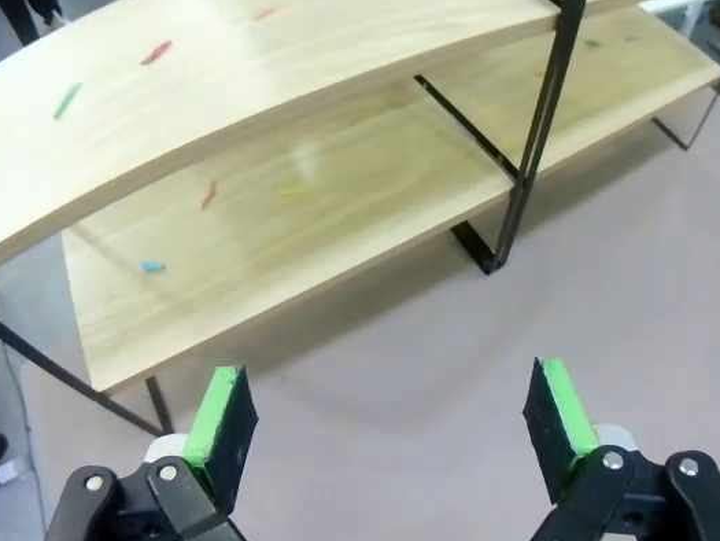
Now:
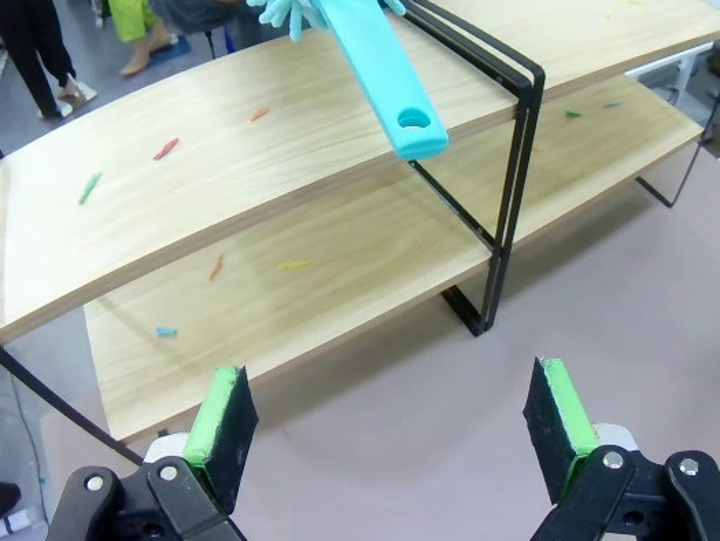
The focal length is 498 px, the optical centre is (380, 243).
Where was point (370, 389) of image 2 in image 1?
[374, 329]
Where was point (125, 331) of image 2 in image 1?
[108, 267]
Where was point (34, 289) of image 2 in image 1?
out of view
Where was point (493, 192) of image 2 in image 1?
[513, 118]
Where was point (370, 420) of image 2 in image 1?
[375, 363]
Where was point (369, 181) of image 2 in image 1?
[377, 103]
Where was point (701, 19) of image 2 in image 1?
out of view
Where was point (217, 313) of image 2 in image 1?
[210, 245]
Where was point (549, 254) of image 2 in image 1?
[562, 190]
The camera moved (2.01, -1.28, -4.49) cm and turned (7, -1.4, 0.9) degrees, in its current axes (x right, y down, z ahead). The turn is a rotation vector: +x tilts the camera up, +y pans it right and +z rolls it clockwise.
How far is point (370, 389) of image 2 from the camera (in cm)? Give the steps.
Match in image 1: (374, 329)
Lens distortion: small
Without the rotation = (374, 329) rotated by (-7, 1.4, -0.9) degrees = (388, 393)
Disparity in x = 388 − 370 = 18 px
Pixels from centre = 388 − 380 = 8 px
Depth = (focal length × move right − pixels from centre × move ahead) ÷ disparity = (498 × 2.01 − 8 × (-4.49)) ÷ 18 = (1000.98 − (-35.92)) ÷ 18 = 1036.9 ÷ 18 = 57.6 cm
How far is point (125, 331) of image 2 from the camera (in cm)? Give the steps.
Match in image 1: (108, 267)
Lens distortion: too large to triangulate
Depth by eye ≈ 44.2 cm
